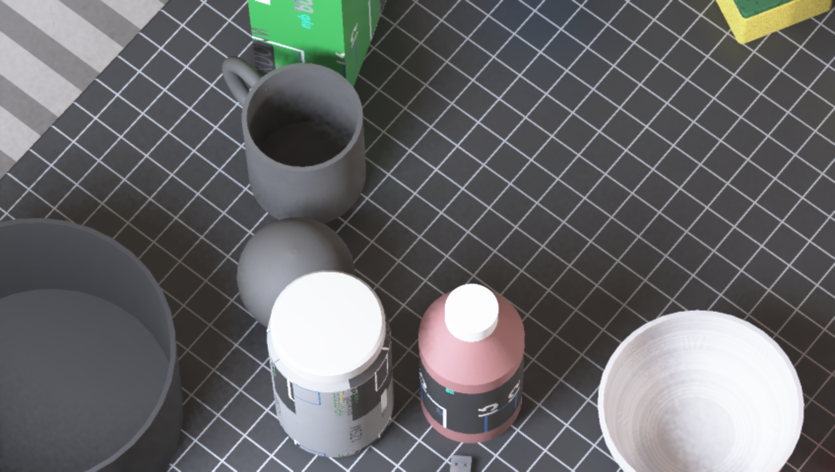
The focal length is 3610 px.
the mug measured width	7 centimeters
length estimate for the mug	10 centimeters
the jar width	7 centimeters
